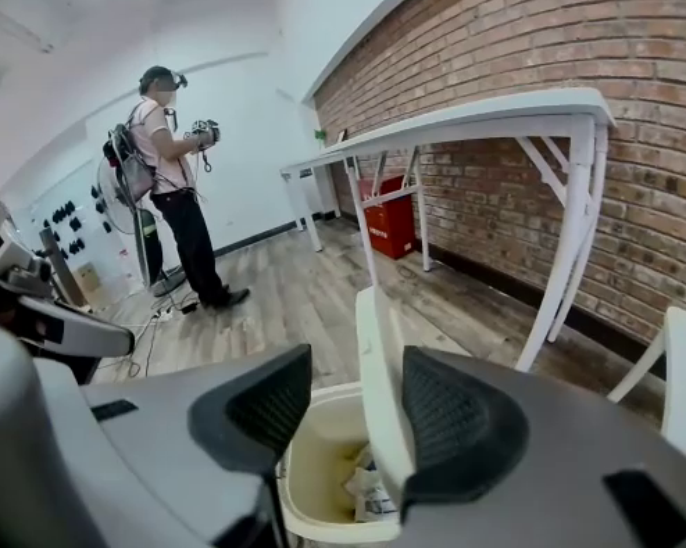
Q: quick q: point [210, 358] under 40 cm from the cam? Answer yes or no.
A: No.
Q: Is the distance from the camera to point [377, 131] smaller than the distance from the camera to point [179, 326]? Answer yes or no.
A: Yes.
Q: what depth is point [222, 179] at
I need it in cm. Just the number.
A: 198.6
